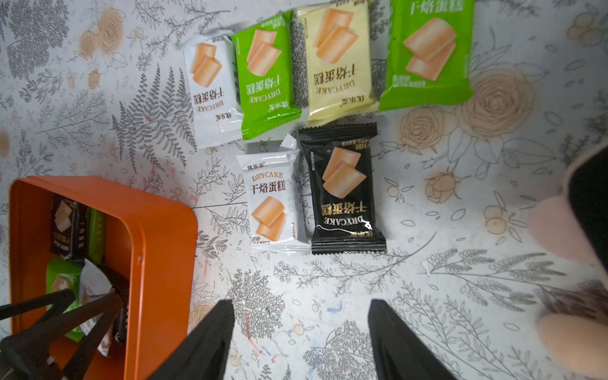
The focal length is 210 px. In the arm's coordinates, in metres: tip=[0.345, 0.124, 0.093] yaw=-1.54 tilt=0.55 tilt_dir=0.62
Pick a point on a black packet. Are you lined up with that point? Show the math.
Black packet: at (347, 232)
Going straight down, the gripper lands at: (333, 257)
Error right in the image ≈ 0.012 m
Error up in the image ≈ 0.023 m
Image right, in the arm's axes = (cos(yaw), sin(yaw)) = (cos(-1.54), sin(-1.54)) = (0.031, -1.000)
Image up, in the arm's axes = (-sin(yaw), cos(yaw)) = (1.000, 0.031)
Move = error right × image right + error up × image up = 0.012 × (0.031, -1.000) + 0.023 × (1.000, 0.031) = (0.023, -0.011) m
New position = tip + move = (0.345, 0.124) + (0.023, -0.011) = (0.368, 0.113) m
Distance to move = √(0.023² + (-0.011)²) = 0.025 m
Lined up (within 0.02 m)? 0.025 ≥ 0.02, so no
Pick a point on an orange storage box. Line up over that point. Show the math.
Orange storage box: at (150, 224)
Going straight down, the gripper lands at: (333, 257)
Error right in the image ≈ -0.139 m
Error up in the image ≈ 0.022 m
Image right, in the arm's axes = (cos(yaw), sin(yaw)) = (cos(-1.54), sin(-1.54)) = (0.031, -1.000)
Image up, in the arm's axes = (-sin(yaw), cos(yaw)) = (1.000, 0.031)
Move = error right × image right + error up × image up = -0.139 × (0.031, -1.000) + 0.022 × (1.000, 0.031) = (0.018, 0.140) m
New position = tip + move = (0.345, 0.124) + (0.018, 0.140) = (0.363, 0.264) m
Distance to move = √(0.018² + 0.140²) = 0.141 m
Lined up before the move (within 0.02 m)? 0.141 ≥ 0.02, so no
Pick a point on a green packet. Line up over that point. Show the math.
Green packet: at (262, 44)
Going straight down, the gripper lands at: (333, 257)
Error right in the image ≈ -0.052 m
Error up in the image ≈ 0.153 m
Image right, in the arm's axes = (cos(yaw), sin(yaw)) = (cos(-1.54), sin(-1.54)) = (0.031, -1.000)
Image up, in the arm's axes = (-sin(yaw), cos(yaw)) = (1.000, 0.031)
Move = error right × image right + error up × image up = -0.052 × (0.031, -1.000) + 0.153 × (1.000, 0.031) = (0.151, 0.057) m
New position = tip + move = (0.345, 0.124) + (0.151, 0.057) = (0.496, 0.181) m
Distance to move = √(0.151² + 0.057²) = 0.161 m
Lined up before the move (within 0.02 m)? 0.161 ≥ 0.02, so no
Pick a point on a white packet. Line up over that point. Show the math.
White packet: at (212, 72)
Going straight down, the gripper lands at: (333, 257)
Error right in the image ≈ -0.099 m
Error up in the image ≈ 0.140 m
Image right, in the arm's axes = (cos(yaw), sin(yaw)) = (cos(-1.54), sin(-1.54)) = (0.031, -1.000)
Image up, in the arm's axes = (-sin(yaw), cos(yaw)) = (1.000, 0.031)
Move = error right × image right + error up × image up = -0.099 × (0.031, -1.000) + 0.140 × (1.000, 0.031) = (0.137, 0.103) m
New position = tip + move = (0.345, 0.124) + (0.137, 0.103) = (0.482, 0.227) m
Distance to move = √(0.137² + 0.103²) = 0.171 m
Lined up before the move (within 0.02 m)? 0.171 ≥ 0.02, so no
